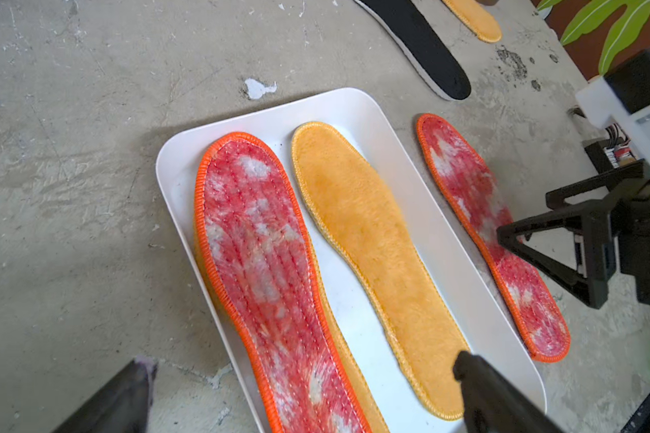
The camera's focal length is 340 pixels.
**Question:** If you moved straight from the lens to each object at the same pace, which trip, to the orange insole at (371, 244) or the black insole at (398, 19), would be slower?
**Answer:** the black insole

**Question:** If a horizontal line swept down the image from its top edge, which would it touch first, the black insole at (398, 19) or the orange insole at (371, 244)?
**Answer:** the black insole

